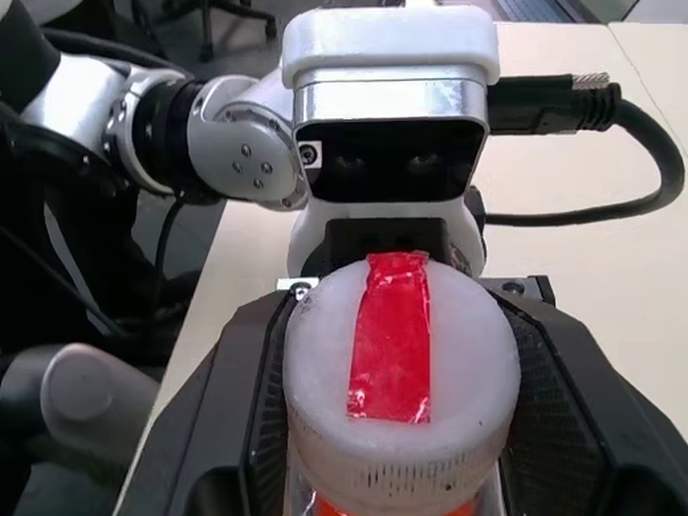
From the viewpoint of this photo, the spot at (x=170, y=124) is 26 centimetres away.
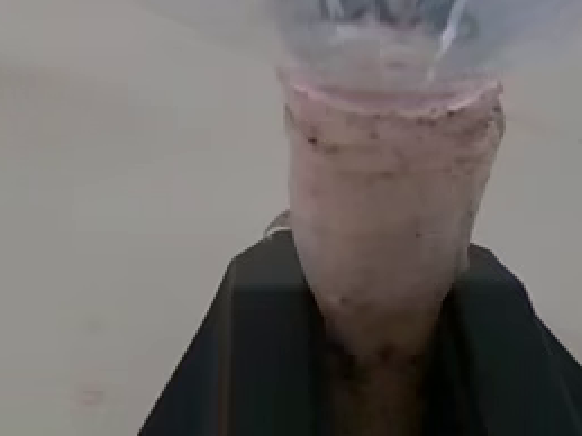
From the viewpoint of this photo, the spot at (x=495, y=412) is 6 centimetres away.
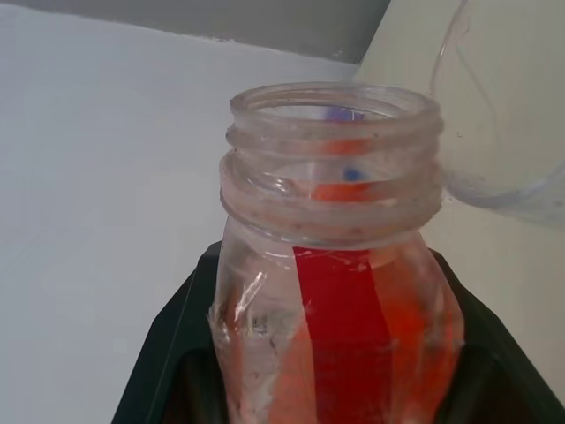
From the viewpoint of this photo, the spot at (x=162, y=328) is 7 centimetres away.
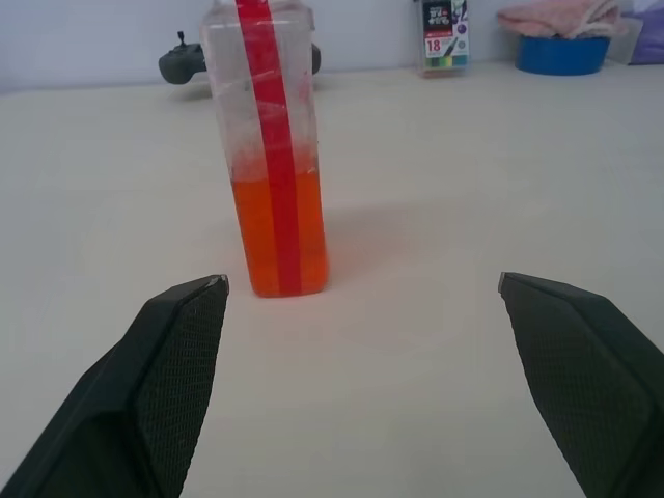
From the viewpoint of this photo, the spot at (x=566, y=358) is 7 centimetres away.
